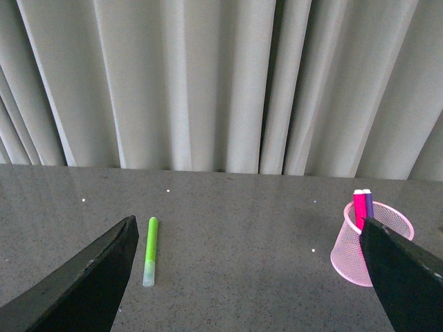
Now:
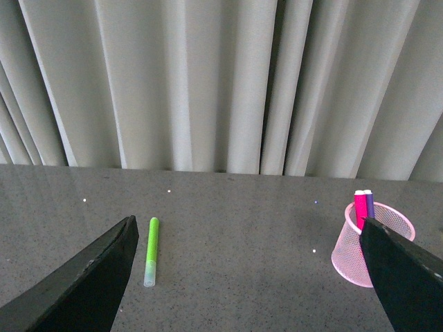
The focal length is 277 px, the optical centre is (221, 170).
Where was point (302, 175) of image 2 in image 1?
[301, 174]
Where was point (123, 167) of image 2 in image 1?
[122, 167]
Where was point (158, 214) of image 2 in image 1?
[157, 214]
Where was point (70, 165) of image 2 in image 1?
[69, 165]
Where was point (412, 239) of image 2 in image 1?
[411, 238]
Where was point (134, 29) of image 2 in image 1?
[133, 29]
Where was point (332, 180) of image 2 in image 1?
[331, 179]
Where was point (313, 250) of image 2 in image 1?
[313, 250]
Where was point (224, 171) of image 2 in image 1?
[223, 170]
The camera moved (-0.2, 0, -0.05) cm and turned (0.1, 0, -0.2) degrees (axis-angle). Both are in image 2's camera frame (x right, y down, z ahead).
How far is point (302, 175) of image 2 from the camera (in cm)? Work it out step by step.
Same point in image 1: (301, 174)
Lens distortion: small
Without the rotation = (301, 174) rotated by (-0.1, 0, 0.2) degrees = (301, 175)
Disparity in x = 301 - 302 = -1 px, too small to triangulate
Estimated depth: about 67.8 cm
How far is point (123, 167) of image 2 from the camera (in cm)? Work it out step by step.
Same point in image 1: (122, 167)
Lens distortion: small
Without the rotation = (122, 167) rotated by (-0.1, 0, 0.2) degrees = (122, 167)
Disparity in x = 122 - 123 = -1 px, too small to triangulate
Estimated depth: about 66.7 cm
